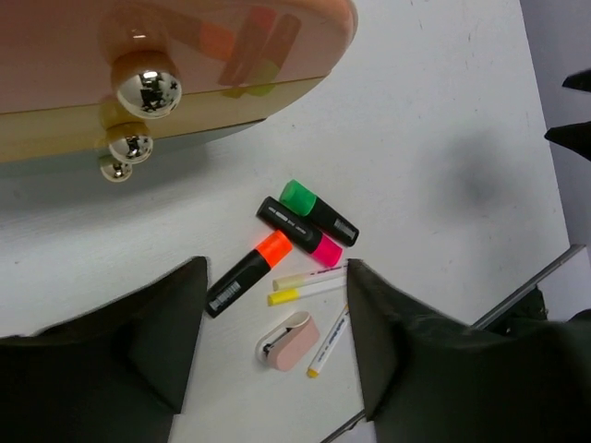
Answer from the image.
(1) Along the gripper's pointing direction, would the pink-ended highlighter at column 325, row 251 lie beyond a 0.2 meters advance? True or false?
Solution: false
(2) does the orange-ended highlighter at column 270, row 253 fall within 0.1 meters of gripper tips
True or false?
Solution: false
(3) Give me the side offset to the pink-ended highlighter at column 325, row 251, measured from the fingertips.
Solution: right 0.044 meters
